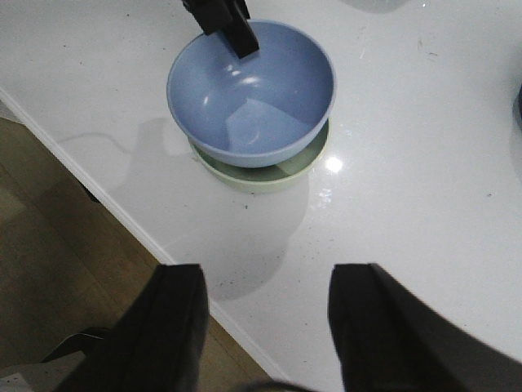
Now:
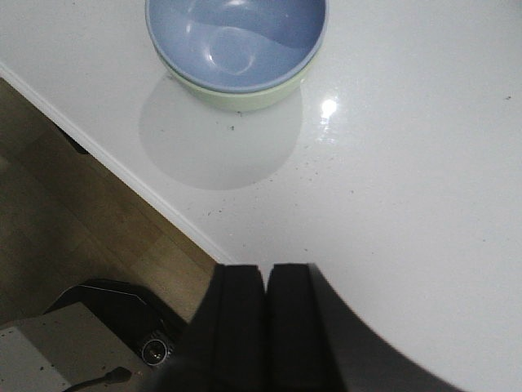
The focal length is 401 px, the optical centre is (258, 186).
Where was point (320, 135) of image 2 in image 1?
[323, 216]
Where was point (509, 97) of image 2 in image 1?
[490, 195]
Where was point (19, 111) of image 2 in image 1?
[40, 158]
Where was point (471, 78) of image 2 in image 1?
[458, 173]
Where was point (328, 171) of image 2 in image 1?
[329, 251]
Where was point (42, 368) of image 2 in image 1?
out of view
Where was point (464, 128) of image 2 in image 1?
[451, 218]
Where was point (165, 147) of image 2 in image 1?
[185, 220]
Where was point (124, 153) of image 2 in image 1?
[149, 224]
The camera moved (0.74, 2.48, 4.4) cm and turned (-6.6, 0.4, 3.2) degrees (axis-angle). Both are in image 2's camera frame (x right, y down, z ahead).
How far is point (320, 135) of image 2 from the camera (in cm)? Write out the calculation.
In image 1: (323, 216)
Lens distortion: small
Corrected for the turn = (323, 216) rotated by (6.6, -0.4, -3.2) degrees = (320, 166)
Disparity in y = 166 - 135 = 31 px
Pixels from centre = 166 - 186 = -20 px
Depth = (focal length · move down - pixels from centre · move ahead) / disparity = (401 · 2.48 - (-20) · 4.4) / 31 = (994.48 - (-88)) / 31 = 1082.48 / 31 = 34.9 cm
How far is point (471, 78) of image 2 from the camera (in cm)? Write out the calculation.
In image 1: (458, 173)
Lens distortion: small
Corrected for the turn = (458, 173) rotated by (6.6, -0.4, -3.2) degrees = (455, 115)
Disparity in y = 115 - 78 = 37 px
Pixels from centre = 115 - 186 = -71 px
Depth = (focal length · move down - pixels from centre · move ahead) / disparity = (401 · 2.48 - (-71) · 4.4) / 37 = (994.48 - (-312.4)) / 37 = 1306.88 / 37 = 35.3 cm
